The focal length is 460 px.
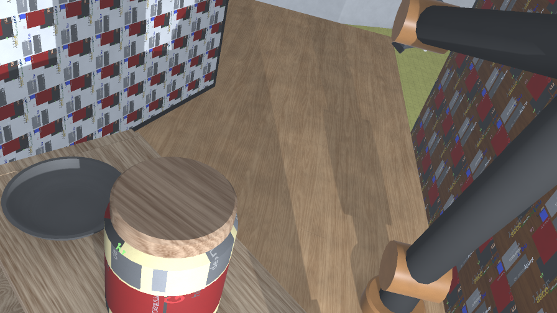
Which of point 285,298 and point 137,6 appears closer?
point 285,298

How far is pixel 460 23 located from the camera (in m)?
0.56

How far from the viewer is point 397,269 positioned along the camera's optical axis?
64.3 cm

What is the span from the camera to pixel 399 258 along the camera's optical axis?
64.8 centimetres

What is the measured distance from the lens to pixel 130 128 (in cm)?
75.1

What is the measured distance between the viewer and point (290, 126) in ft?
3.61

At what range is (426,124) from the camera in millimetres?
1803

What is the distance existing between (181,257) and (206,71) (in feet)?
2.16

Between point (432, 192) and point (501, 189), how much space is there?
1.14 m

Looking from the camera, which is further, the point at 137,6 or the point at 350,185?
the point at 350,185

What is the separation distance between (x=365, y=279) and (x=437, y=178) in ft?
2.86

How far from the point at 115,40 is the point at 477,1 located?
139.7 cm

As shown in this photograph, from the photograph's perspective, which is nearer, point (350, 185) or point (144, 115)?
point (144, 115)

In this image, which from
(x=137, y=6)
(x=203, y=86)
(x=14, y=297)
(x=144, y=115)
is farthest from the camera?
(x=203, y=86)

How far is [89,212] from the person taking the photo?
381mm

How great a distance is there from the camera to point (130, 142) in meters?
0.47

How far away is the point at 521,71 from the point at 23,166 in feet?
3.86

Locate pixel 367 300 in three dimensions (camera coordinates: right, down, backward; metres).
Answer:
(0.138, 0.225, -0.714)

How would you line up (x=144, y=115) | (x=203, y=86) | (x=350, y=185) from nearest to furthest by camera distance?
(x=144, y=115), (x=203, y=86), (x=350, y=185)

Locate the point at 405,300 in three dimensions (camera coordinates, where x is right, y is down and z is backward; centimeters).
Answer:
(18.7, 21.3, -68.0)

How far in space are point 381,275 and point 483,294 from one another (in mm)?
539

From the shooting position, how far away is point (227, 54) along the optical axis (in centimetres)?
131.5

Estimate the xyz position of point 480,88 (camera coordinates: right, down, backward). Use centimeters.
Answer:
(61.6, -20.7, -139.7)
